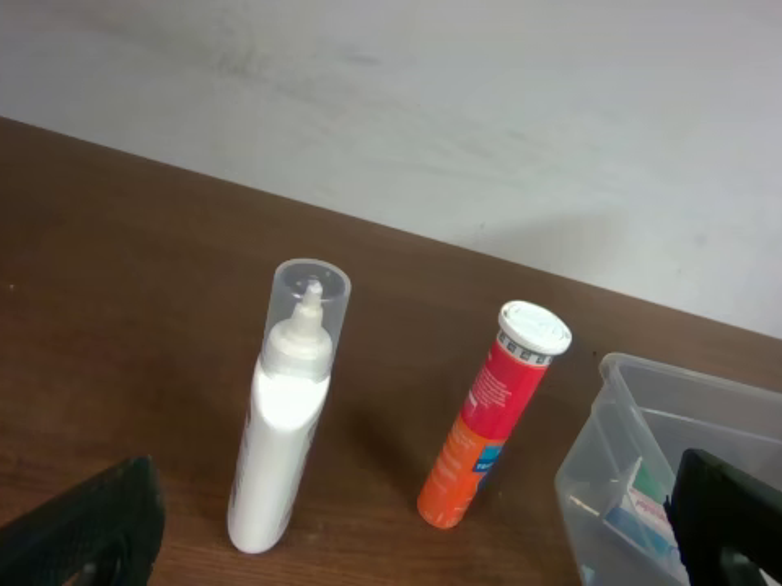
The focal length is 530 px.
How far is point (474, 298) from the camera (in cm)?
54.1
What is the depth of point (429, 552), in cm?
28.0
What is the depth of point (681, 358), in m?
0.578
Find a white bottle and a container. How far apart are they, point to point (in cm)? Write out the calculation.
White bottle: at (313, 285), depth ≈ 20.1 cm
Container: at (668, 409), depth ≈ 32.7 cm
Gap across the image ≈ 20.8 cm
Depth gap = 32.7 - 20.1 = 12.6 cm
Distance = √(gap across the image² + depth gap²) = √(20.8² + 12.6²) = 24.3 cm
